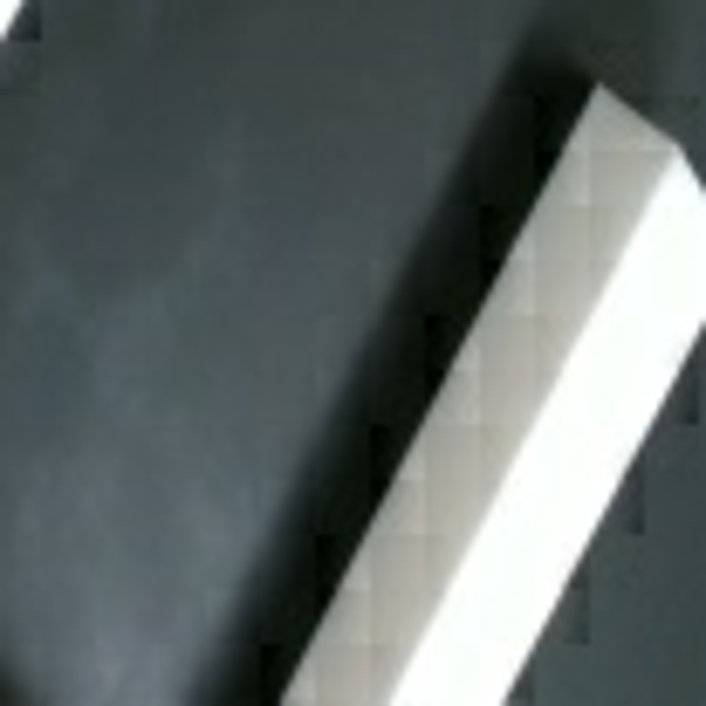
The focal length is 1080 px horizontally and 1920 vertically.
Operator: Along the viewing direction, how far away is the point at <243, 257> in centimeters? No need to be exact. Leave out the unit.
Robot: 22
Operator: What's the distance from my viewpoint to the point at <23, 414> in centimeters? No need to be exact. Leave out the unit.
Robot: 22
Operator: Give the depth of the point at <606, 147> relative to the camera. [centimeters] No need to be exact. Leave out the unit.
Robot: 23
